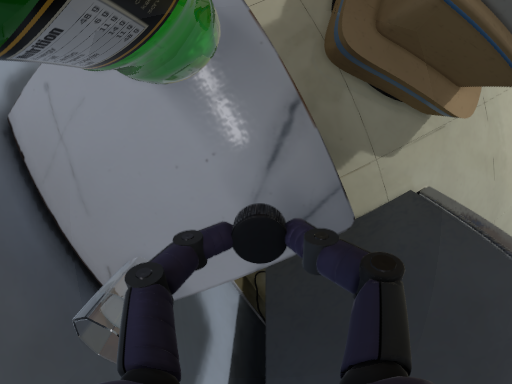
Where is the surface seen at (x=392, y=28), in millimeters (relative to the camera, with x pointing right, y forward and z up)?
(307, 382, 368)

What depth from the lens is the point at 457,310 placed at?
299mm

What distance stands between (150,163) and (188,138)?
5.0cm

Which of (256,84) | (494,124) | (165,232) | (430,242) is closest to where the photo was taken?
(256,84)

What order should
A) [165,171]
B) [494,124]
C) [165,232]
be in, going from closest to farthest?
[165,171]
[165,232]
[494,124]

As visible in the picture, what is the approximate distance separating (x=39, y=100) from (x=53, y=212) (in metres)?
0.157

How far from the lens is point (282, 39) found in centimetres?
62.5

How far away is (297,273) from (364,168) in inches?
16.28

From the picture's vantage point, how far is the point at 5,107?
0.698 feet

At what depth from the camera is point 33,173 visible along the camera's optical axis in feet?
0.767

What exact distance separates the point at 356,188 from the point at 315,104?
0.319 meters

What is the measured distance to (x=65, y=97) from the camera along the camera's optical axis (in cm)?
20.2

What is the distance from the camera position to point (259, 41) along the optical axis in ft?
0.612

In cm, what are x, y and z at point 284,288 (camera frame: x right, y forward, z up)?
(8.3, 64.9, -28.1)

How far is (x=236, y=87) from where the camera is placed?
20.1 cm

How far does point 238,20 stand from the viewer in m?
0.180

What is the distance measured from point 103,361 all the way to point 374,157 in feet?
2.895

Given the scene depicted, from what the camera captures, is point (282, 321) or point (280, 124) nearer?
point (280, 124)

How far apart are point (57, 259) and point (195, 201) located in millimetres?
244

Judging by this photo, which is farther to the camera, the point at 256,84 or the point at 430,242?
the point at 430,242

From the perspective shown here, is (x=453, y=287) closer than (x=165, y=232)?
No

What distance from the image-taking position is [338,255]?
0.094 metres

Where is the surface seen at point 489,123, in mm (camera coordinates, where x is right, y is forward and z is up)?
(1033, 653, 303)
